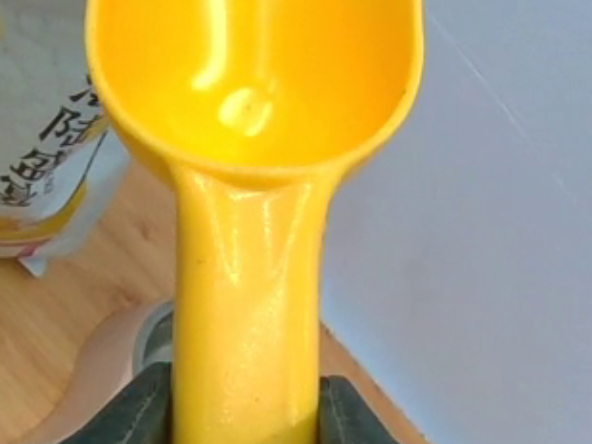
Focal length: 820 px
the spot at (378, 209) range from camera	67.3 cm
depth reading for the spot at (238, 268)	12.3 cm
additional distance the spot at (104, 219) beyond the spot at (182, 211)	48.1 cm
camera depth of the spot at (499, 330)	68.1 cm
